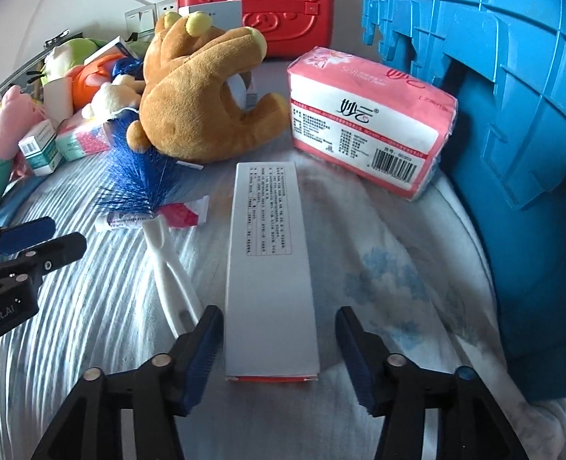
what depth is the point at (110, 286) at
Round it. Spell it out.
Five inches.
Would you say the point at (125, 366) sits under 7 inches away from the camera?
Yes.
Any idea how far the point at (125, 366) is from the point at (349, 341)? Round it. Spell it out.
Five inches.
i need the depth for the point at (112, 69)
Round it. Spell it out.
Eight inches.
nearer the camera? the point at (349, 341) or the point at (437, 122)
The point at (349, 341).
Checking: how far is the point at (192, 96) from my camera right now? Round it. Spell it out.
Five inches.
